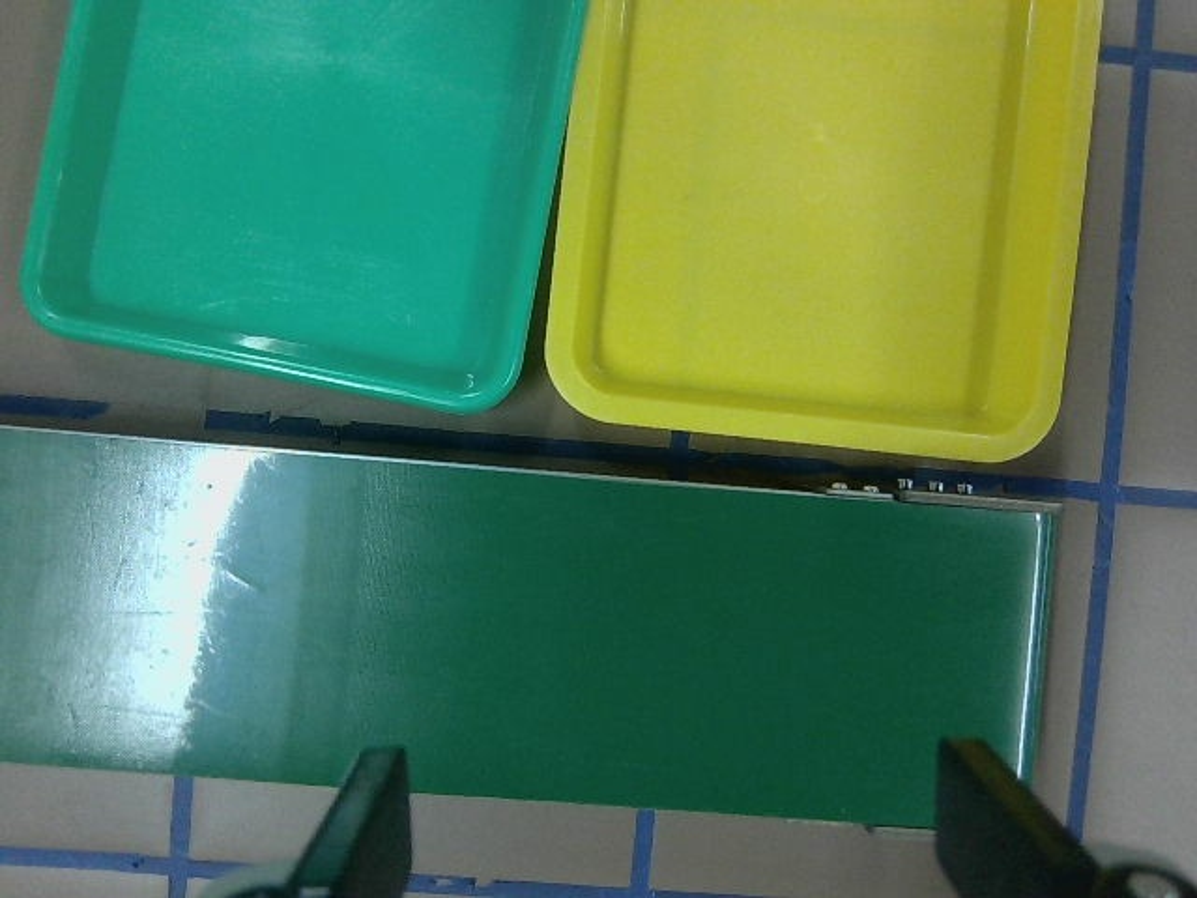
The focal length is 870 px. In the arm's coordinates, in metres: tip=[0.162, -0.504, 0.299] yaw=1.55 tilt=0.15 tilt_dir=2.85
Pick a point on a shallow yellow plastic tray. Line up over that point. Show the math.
Shallow yellow plastic tray: at (820, 223)
Where the gripper would land: (610, 596)
Gap right in the picture: about 0.117 m
Gap up in the picture: about 0.185 m
Picture right, in the arm's axes = (cos(yaw), sin(yaw)) = (cos(1.55), sin(1.55)) = (0.021, 1.000)
Picture up, in the arm's axes = (-sin(yaw), cos(yaw)) = (-1.000, 0.021)
Move = gap right * picture right + gap up * picture up = 0.117 * (0.021, 1.000) + 0.185 * (-1.000, 0.021) = (-0.183, 0.121) m
New position = tip + move = (0.162, -0.504) + (-0.183, 0.121) = (-0.021, -0.383) m
Length of the move = sqrt((-0.183)^2 + 0.121^2) = 0.219 m
Already lined up (within 0.02 m)? 0.219 >= 0.02, so no
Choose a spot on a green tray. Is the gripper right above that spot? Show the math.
Green tray: at (292, 188)
Where the gripper would land: (610, 596)
Gap right in the picture: about -0.156 m
Gap up in the picture: about 0.208 m
Picture right, in the arm's axes = (cos(yaw), sin(yaw)) = (cos(1.55), sin(1.55)) = (0.021, 1.000)
Picture up, in the arm's axes = (-sin(yaw), cos(yaw)) = (-1.000, 0.021)
Move = gap right * picture right + gap up * picture up = -0.156 * (0.021, 1.000) + 0.208 * (-1.000, 0.021) = (-0.211, -0.152) m
New position = tip + move = (0.162, -0.504) + (-0.211, -0.152) = (-0.049, -0.656) m
Length of the move = sqrt((-0.211)^2 + (-0.152)^2) = 0.260 m
Lined up (within 0.02 m)? 0.260 >= 0.02, so no
